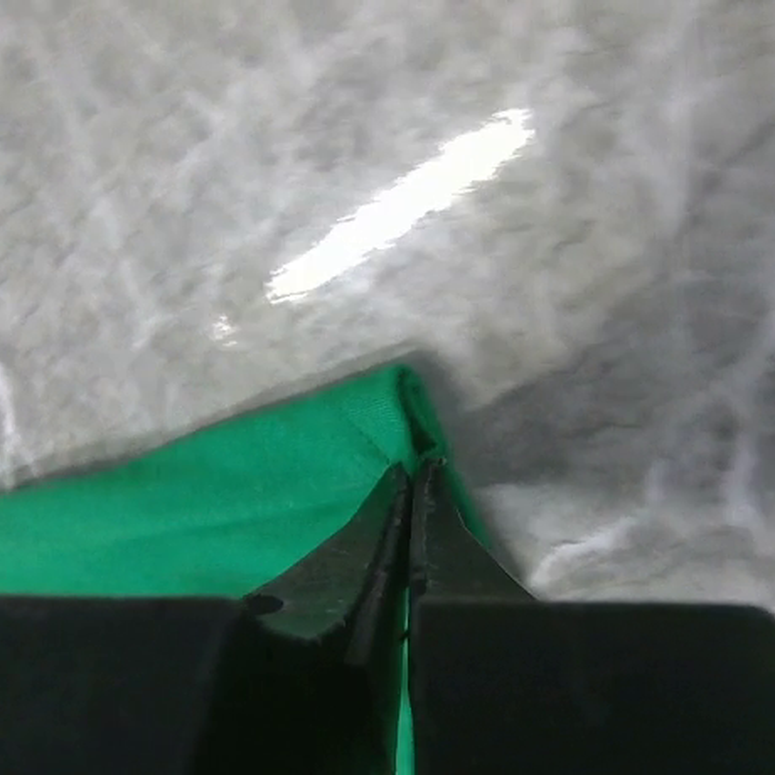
Ignoring sideways offset, the green cloth @ column 209, row 514 is ahead of the fingertips along the gripper's pointing direction by 15 millimetres.
Measured left/right from the fingertips, the green cloth @ column 209, row 514 sits 61 millimetres left.
